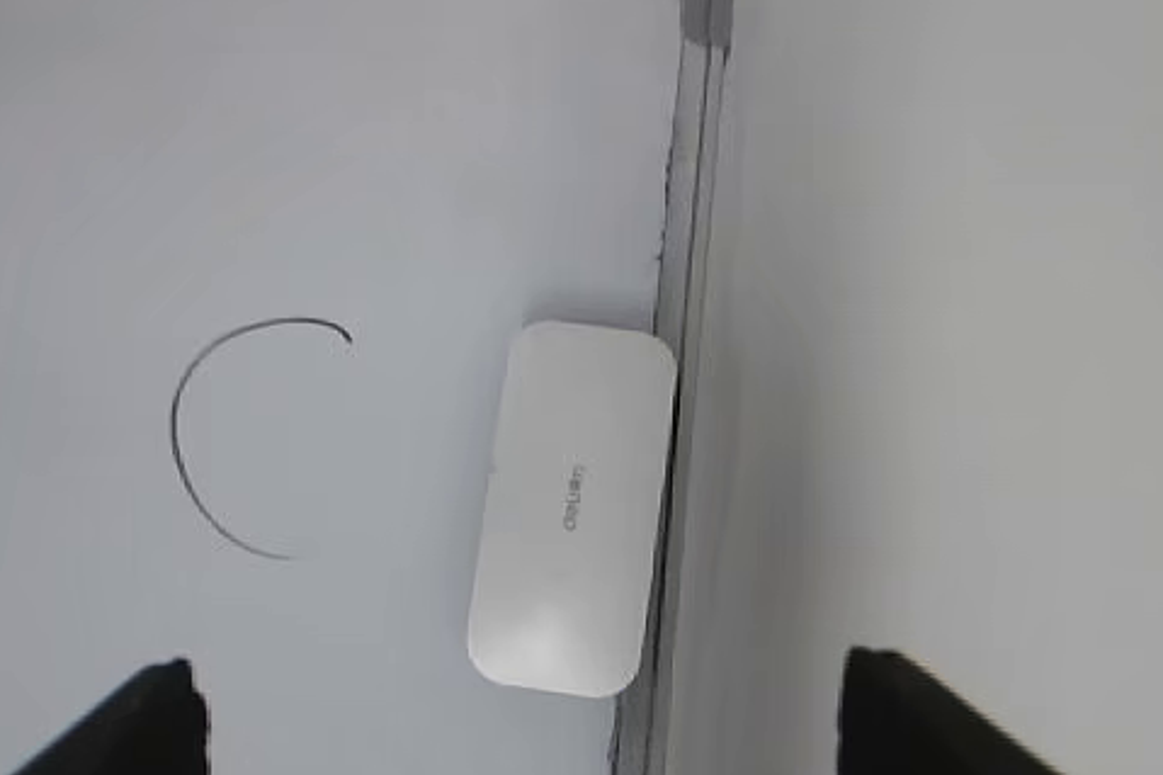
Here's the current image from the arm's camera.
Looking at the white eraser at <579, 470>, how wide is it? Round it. 0.06 m
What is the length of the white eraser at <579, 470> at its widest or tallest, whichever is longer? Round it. 0.13 m
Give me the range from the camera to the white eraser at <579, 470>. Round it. 0.42 m
